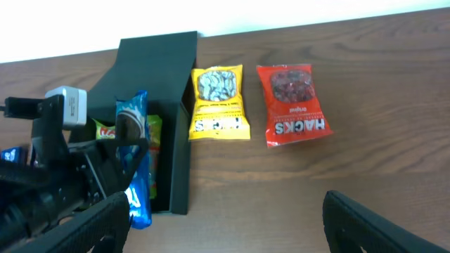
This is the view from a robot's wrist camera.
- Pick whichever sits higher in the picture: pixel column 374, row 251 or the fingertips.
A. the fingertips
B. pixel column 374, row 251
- A
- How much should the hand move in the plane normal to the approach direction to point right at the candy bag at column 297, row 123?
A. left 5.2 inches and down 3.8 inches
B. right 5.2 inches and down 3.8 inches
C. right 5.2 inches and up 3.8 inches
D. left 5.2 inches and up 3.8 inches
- B
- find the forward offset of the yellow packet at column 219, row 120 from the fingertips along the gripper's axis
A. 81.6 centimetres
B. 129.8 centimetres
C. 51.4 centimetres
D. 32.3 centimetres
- D
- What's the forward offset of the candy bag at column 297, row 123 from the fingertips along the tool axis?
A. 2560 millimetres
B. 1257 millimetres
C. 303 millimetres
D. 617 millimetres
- C
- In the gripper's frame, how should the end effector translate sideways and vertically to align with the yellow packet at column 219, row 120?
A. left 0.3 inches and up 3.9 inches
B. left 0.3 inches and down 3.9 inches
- B
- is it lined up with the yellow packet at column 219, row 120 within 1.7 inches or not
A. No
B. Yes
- A
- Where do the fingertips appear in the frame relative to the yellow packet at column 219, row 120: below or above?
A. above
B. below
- B
